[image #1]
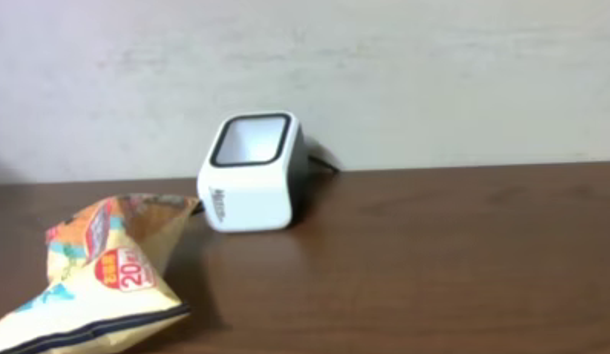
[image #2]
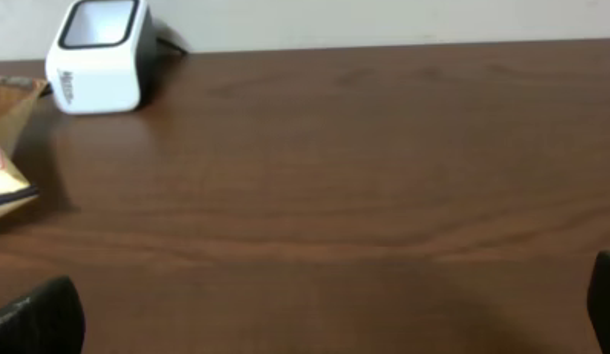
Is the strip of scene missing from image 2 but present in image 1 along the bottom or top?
Top.

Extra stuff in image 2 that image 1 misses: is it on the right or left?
Right.

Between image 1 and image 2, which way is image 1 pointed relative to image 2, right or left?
Left.

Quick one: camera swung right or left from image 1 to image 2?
Right.

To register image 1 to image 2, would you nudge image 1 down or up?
Up.

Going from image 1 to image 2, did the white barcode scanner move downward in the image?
No.

